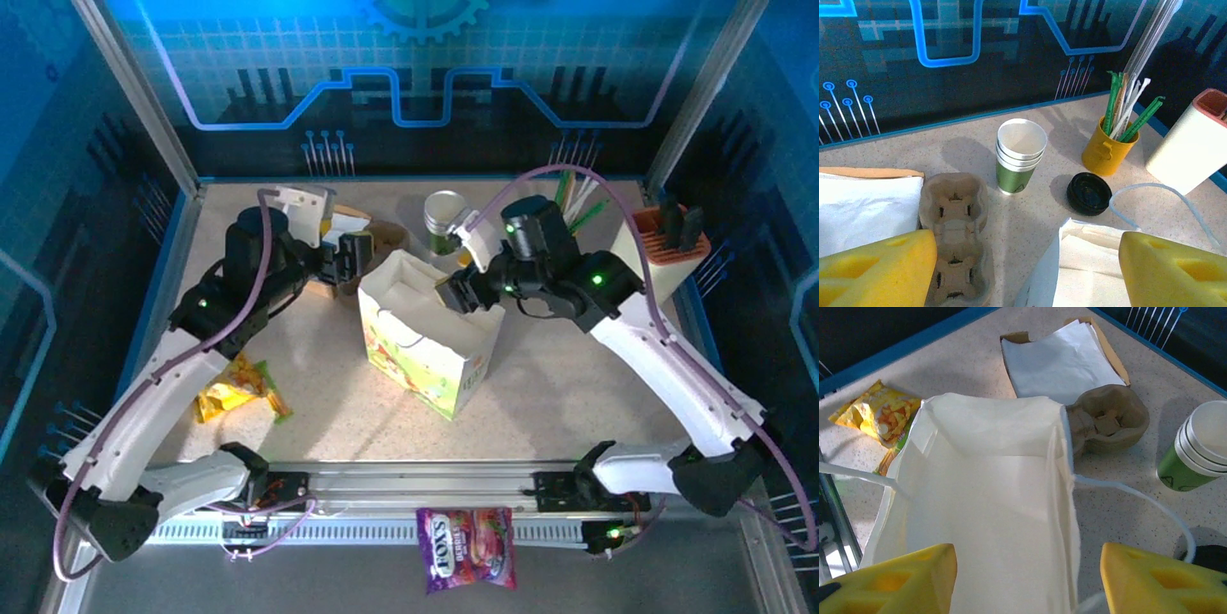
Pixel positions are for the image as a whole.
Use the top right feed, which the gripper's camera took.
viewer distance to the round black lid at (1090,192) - 52.7 cm
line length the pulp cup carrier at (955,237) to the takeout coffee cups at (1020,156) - 15.8 cm
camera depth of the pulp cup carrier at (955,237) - 36.2 cm
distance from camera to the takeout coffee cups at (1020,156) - 41.0 cm
